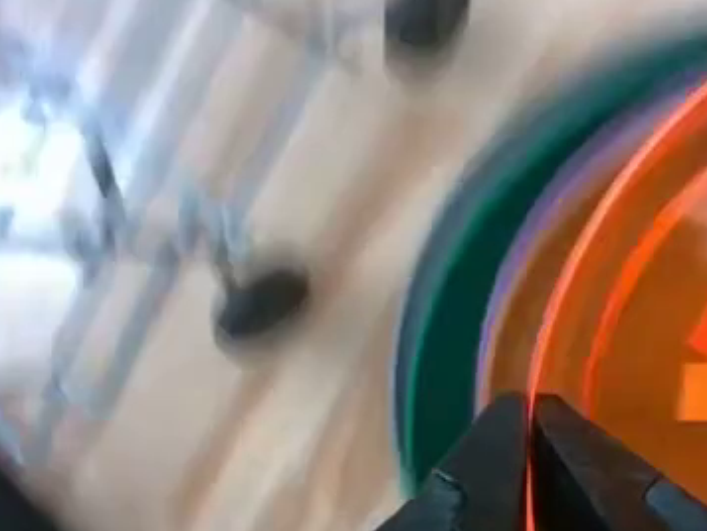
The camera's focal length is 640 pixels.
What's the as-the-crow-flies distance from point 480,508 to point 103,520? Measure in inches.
It comes to 12.9 in.

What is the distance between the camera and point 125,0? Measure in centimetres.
I'd say 32.8 cm.

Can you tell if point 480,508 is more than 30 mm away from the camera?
Yes.

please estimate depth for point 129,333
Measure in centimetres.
I'd say 33.1 cm.

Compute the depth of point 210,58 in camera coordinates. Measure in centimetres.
About 30.6 cm from the camera.

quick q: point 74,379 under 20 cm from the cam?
No.

